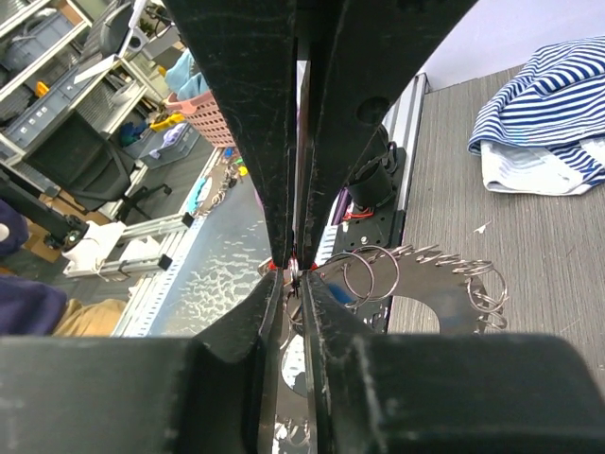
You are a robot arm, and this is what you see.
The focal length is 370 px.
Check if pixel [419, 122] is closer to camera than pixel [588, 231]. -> No.
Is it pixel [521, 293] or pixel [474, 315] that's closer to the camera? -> Pixel [474, 315].
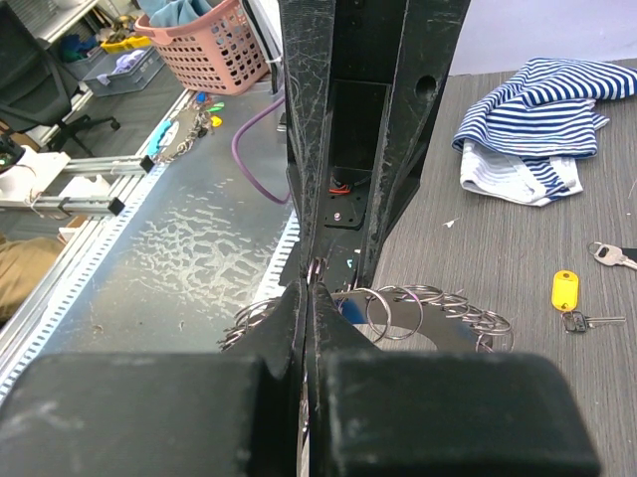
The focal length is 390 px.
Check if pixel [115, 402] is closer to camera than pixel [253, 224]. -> Yes.
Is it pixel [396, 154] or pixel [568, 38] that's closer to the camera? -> Pixel [396, 154].
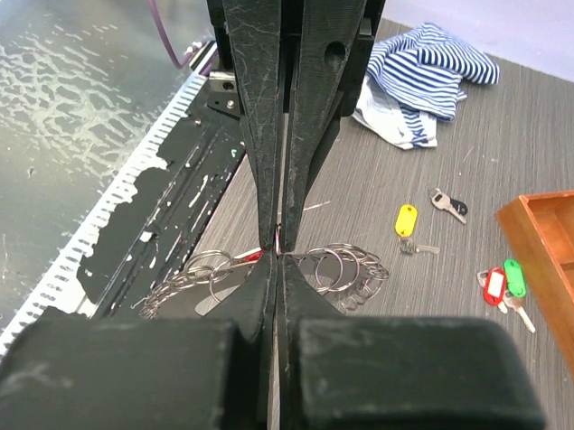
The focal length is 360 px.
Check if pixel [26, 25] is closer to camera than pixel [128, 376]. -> No.
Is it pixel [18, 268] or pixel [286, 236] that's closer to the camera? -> Pixel [286, 236].
